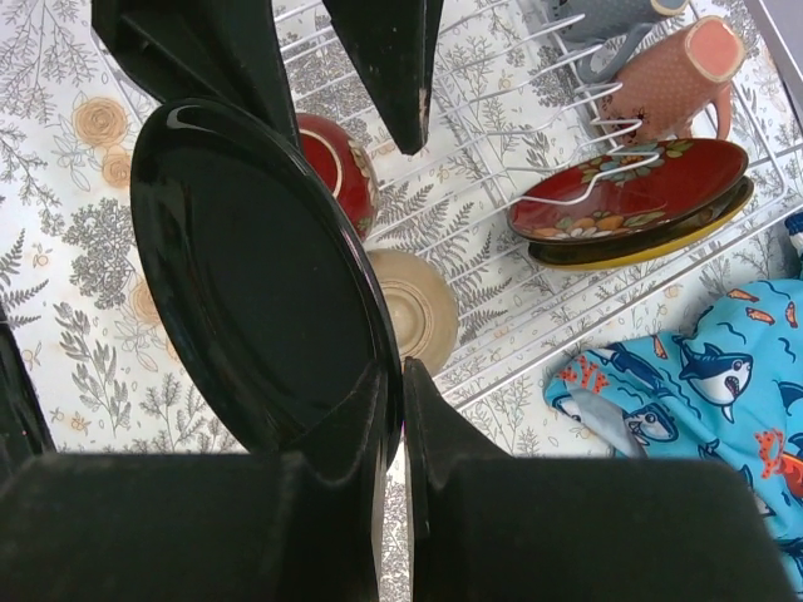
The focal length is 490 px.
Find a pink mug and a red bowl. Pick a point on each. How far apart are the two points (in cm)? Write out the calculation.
Pink mug: at (684, 74), depth ~ 33.3 cm
Red bowl: at (335, 156), depth ~ 31.8 cm
Offset in the image plane ~ 24.4 cm
Depth offset = 33.3 - 31.8 = 1.5 cm
Straight-line distance = sqrt(offset in the image plane**2 + depth offset**2) = sqrt(24.4**2 + 1.5**2) = 24.4 cm
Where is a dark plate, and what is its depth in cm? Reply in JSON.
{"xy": [264, 282], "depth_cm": 17.9}
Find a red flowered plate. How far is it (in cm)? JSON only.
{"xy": [654, 195], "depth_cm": 33.9}
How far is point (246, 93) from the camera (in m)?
0.145
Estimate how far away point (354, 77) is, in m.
0.412
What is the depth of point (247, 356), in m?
0.199
